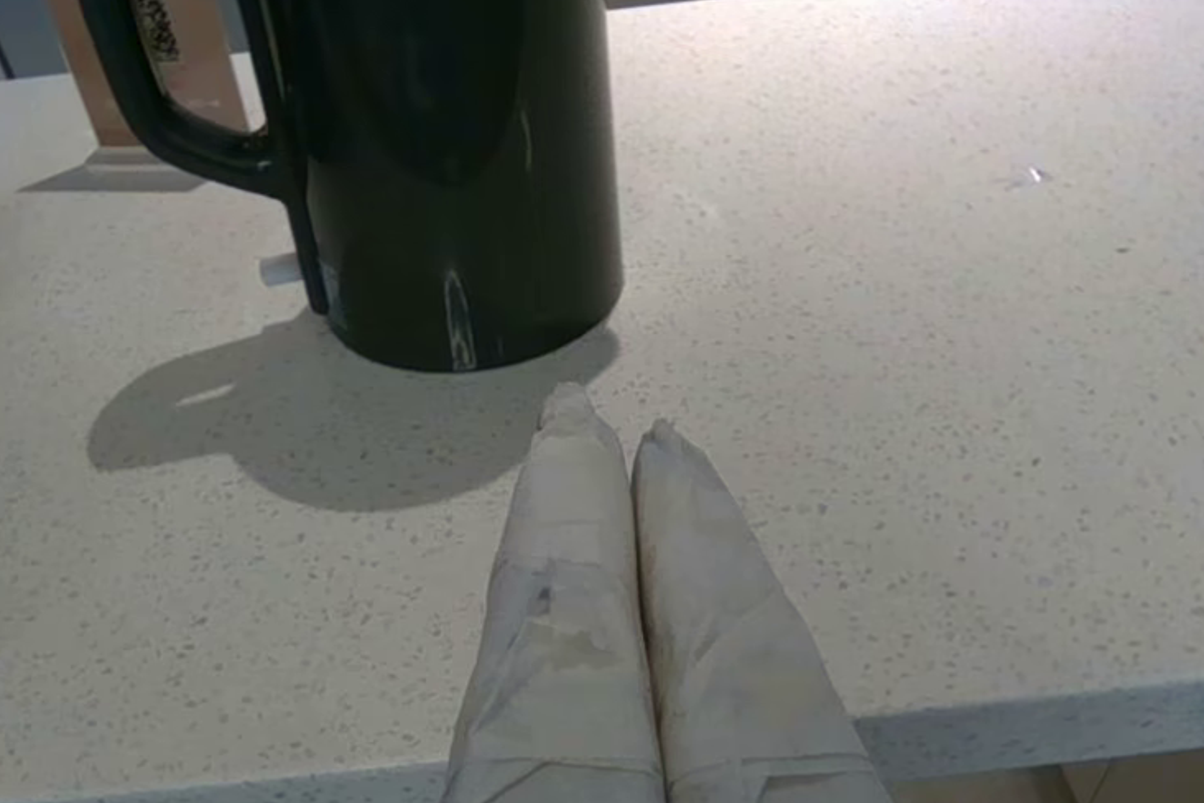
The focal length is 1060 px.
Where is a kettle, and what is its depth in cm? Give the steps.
Location: (448, 139)
Endpoints: (155, 156), (614, 156)
Span in pixels = 614 - 155 = 459 px
Real span ≈ 18.1 cm
Depth = focal length × real span / span in pixels = 1060 × 18.1 / 459 = 41.8 cm
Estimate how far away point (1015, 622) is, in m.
0.33
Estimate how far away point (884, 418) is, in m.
0.40
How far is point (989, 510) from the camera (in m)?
0.36
